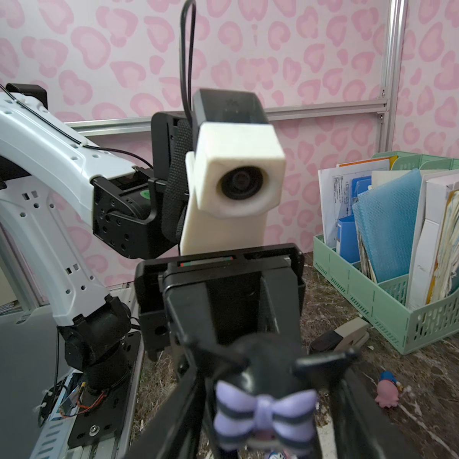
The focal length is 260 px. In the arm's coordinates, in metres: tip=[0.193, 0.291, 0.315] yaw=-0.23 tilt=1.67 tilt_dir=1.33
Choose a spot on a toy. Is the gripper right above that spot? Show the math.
Toy: at (266, 397)
Where the gripper would land: (268, 376)
Offset right in the image ≈ 0.000 m
Offset up in the image ≈ -0.016 m
Image right, in the arm's axes = (cos(yaw), sin(yaw)) = (cos(-0.23), sin(-0.23)) = (0.974, -0.228)
Image up, in the arm's axes = (-sin(yaw), cos(yaw)) = (0.228, 0.974)
Move = offset right · image right + offset up · image up = 0.000 · (0.974, -0.228) + (-0.016) · (0.228, 0.974) = (-0.004, -0.016) m
New position = tip + move = (0.193, 0.291) + (-0.004, -0.016) = (0.189, 0.275) m
Length of the move = √((-0.004)² + (-0.016)²) = 0.016 m
Lined up (within 0.02 m)? 0.016 < 0.02, so yes
